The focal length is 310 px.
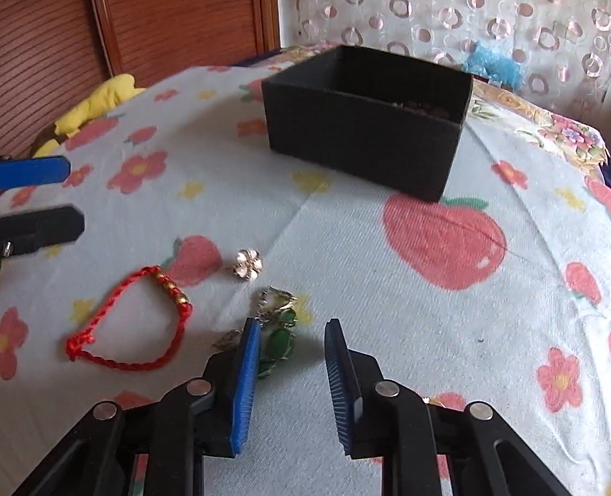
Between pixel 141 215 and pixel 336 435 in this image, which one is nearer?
pixel 336 435

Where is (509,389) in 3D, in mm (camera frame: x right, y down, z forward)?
(93, 63, 109)

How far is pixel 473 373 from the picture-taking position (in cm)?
11.6

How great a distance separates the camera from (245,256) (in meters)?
0.149

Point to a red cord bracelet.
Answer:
(127, 316)

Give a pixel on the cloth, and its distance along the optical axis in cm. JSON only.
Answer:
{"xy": [472, 341], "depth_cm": 12.6}

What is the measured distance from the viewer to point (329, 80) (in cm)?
25.3

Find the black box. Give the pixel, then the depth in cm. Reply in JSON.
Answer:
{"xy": [365, 123], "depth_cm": 16.8}

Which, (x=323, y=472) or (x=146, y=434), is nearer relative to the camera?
(x=146, y=434)

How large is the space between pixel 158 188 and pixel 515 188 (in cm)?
26.6

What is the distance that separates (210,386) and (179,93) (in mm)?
367

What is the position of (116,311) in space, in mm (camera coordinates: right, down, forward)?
(-99, 33, 140)

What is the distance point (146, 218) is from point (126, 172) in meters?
0.073

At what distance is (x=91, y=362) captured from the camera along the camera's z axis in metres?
0.121

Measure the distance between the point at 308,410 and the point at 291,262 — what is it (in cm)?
7.4

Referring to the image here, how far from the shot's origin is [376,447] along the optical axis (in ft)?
0.216

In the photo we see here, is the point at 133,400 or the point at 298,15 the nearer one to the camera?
the point at 133,400

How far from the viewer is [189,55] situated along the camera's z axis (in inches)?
34.74

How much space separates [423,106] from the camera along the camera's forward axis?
0.813 feet

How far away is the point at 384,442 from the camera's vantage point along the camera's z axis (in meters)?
0.066
